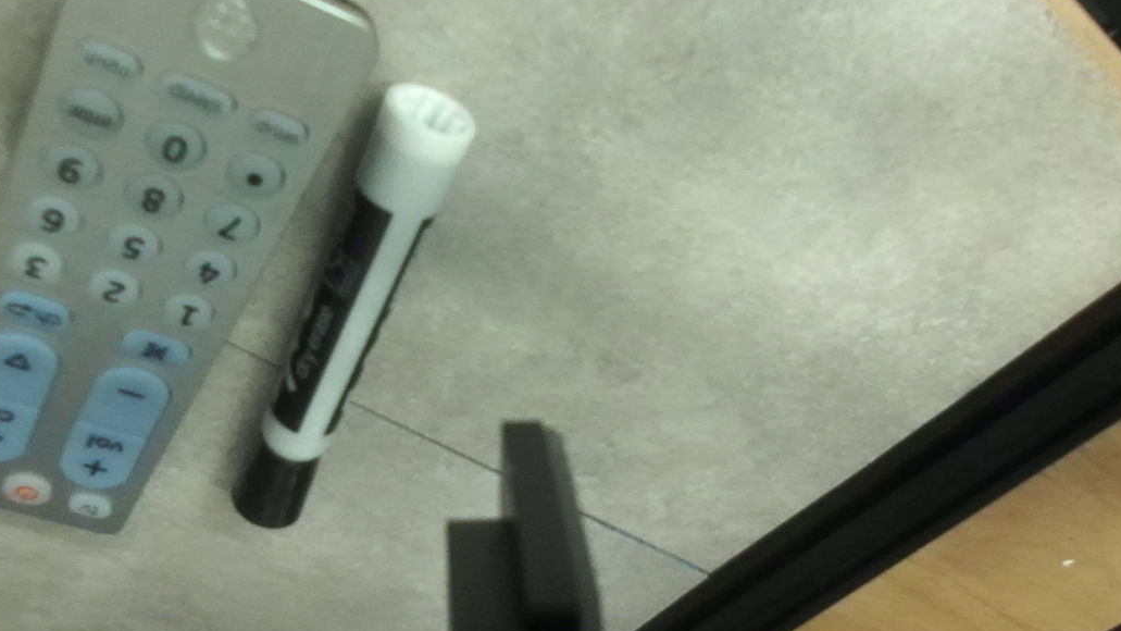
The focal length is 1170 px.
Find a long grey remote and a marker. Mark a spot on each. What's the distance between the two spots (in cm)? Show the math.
Long grey remote: at (207, 56), depth ≈ 18.9 cm
Marker: at (424, 124), depth ≈ 21.6 cm
Difference in the image plane ≈ 3.4 cm
Depth difference = 21.6 - 18.9 = 2.7 cm
Straight-line distance = √(difference in the image plane² + depth difference²) = √(3.4² + 2.7²) = 4.3 cm
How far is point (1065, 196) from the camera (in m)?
0.260
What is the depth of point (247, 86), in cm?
19.3
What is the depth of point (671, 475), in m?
0.318
